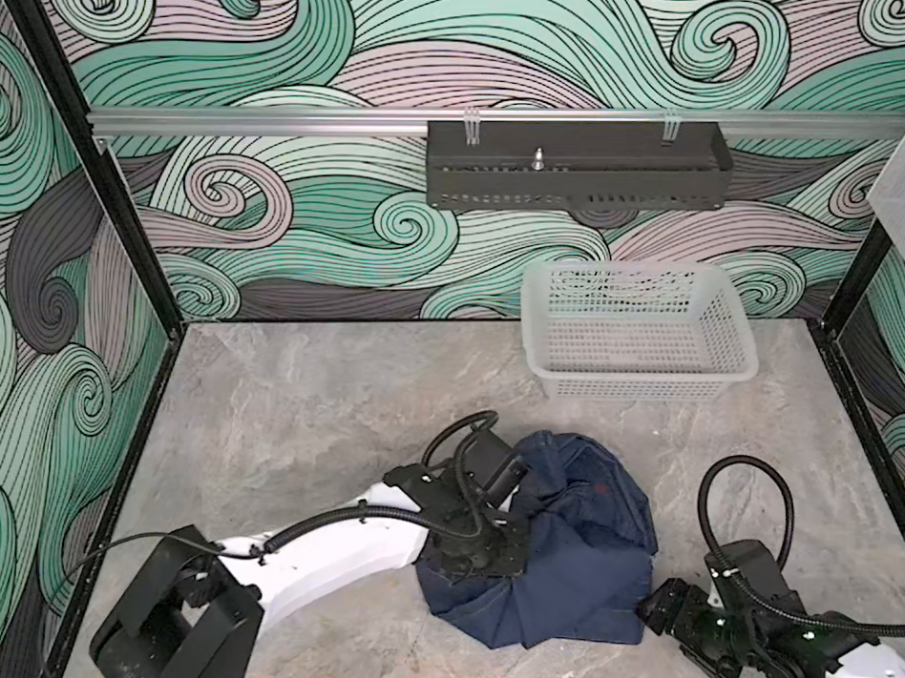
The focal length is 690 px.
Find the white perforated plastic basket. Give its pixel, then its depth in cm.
(594, 329), 123.9 cm
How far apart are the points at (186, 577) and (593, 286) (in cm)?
91.1
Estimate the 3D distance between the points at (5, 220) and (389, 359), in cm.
58.0
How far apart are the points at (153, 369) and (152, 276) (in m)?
0.164
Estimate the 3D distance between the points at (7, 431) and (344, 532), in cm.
56.1
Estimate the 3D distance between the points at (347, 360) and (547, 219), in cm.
41.3
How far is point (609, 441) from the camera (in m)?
1.086
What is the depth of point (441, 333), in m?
1.237
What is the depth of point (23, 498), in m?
0.876
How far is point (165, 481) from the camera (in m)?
1.035
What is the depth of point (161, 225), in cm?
113.4
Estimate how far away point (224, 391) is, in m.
1.158
